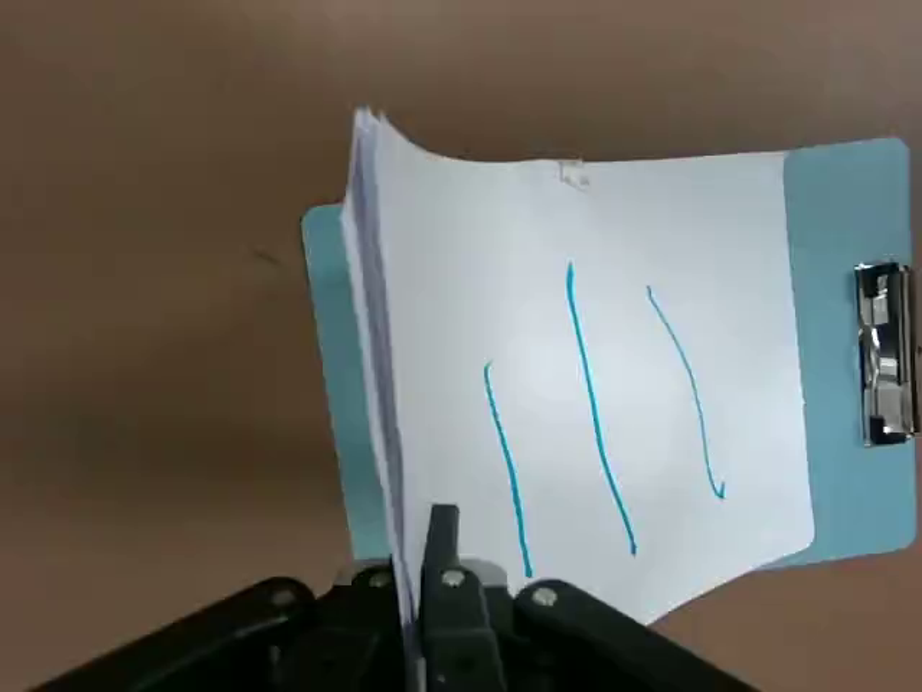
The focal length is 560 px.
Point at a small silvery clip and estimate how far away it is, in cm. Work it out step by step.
Position in the image: (882, 284)
Endpoints: (882, 264), (892, 443)
Span in pixels = sqrt((892 - 882)^2 + (443 - 264)^2) = 179 px
Actual span ≈ 9.7 cm
Depth = focal length * actual span / span in pixels = 560 * 9.7 / 179 = 30.3 cm
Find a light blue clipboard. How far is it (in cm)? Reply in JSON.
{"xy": [846, 191], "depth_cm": 28.4}
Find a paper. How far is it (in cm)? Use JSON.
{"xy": [578, 332], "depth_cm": 27.7}
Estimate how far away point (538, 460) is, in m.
0.28
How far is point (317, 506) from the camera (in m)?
0.29
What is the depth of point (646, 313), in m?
0.28
